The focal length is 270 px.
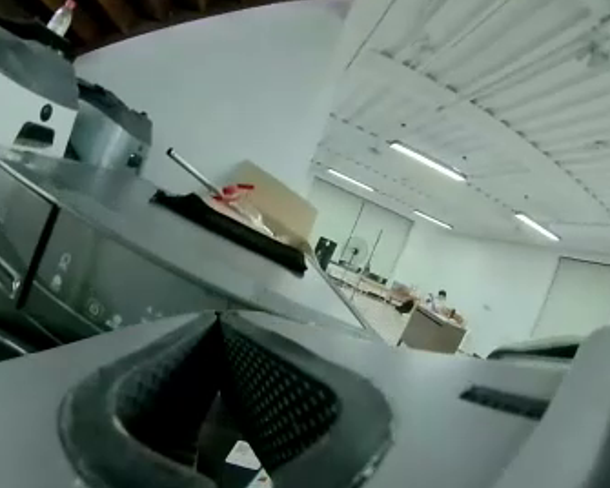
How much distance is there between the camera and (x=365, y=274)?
6555mm

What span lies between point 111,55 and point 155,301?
1.929 meters

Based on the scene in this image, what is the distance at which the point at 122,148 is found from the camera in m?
1.014

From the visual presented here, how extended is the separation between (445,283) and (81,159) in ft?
24.210

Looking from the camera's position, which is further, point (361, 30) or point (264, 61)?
point (361, 30)

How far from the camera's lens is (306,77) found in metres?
1.620

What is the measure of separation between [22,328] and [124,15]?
186.5 cm

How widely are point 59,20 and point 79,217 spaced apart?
2.859 ft

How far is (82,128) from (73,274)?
1.088m

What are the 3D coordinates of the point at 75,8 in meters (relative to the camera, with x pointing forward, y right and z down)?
(0.818, -1.239, -1.334)

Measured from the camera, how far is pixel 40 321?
0.212 m

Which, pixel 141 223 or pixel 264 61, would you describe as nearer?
pixel 141 223

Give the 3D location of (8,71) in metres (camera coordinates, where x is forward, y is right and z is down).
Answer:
(0.284, -0.622, -0.349)

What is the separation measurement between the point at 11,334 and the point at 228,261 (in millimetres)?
289

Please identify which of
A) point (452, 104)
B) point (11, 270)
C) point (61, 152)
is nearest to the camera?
point (11, 270)

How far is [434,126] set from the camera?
10.631ft

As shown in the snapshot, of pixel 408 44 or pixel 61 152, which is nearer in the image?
pixel 61 152

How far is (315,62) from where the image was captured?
161.1 cm

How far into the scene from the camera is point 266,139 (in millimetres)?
1622

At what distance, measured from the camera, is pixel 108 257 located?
8.68 inches

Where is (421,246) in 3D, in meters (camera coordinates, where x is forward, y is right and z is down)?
(6.704, 2.720, 0.122)

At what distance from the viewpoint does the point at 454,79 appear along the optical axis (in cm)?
222.2

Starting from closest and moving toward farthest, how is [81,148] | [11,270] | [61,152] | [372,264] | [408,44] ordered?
[11,270] < [61,152] < [81,148] < [408,44] < [372,264]
